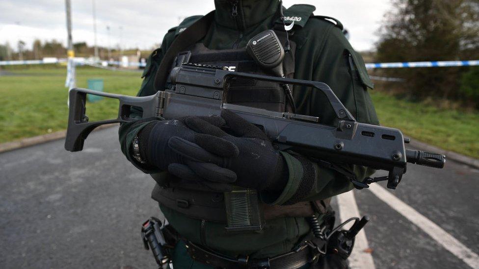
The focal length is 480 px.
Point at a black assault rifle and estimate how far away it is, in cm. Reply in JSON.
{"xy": [277, 126], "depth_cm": 85.7}
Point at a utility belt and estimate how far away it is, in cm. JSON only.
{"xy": [288, 259], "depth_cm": 93.3}
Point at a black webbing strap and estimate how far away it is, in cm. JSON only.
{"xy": [181, 46], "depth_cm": 105.5}
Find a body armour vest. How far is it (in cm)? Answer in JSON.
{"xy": [241, 97], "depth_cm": 94.9}
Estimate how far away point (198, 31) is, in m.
1.06
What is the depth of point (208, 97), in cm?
90.2
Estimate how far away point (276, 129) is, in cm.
85.6
